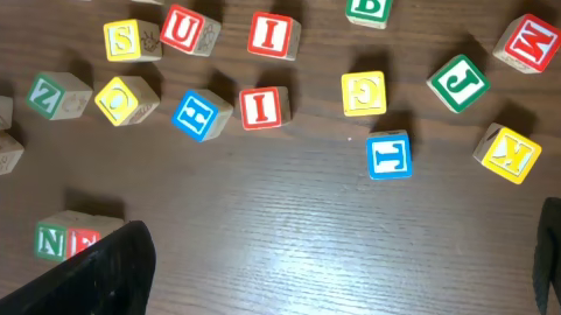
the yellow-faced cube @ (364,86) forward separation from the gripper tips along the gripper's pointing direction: 17.8 cm
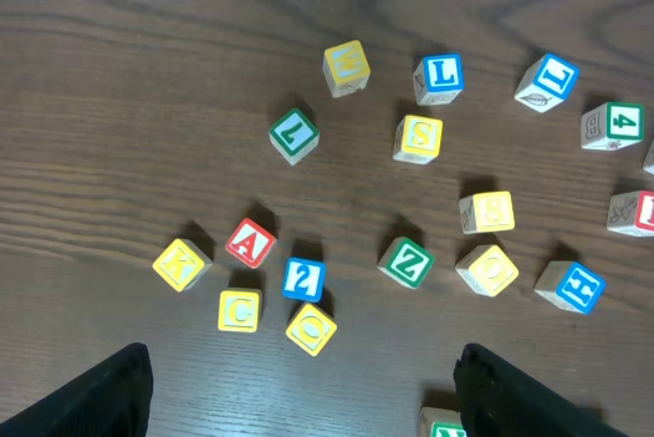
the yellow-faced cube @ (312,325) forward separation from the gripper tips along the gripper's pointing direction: 17.2 cm
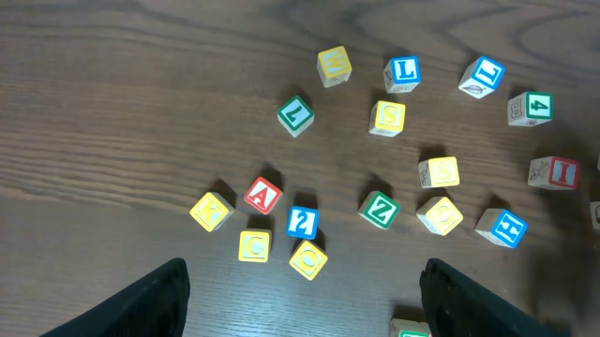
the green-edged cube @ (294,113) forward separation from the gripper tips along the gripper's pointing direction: 24.7 cm
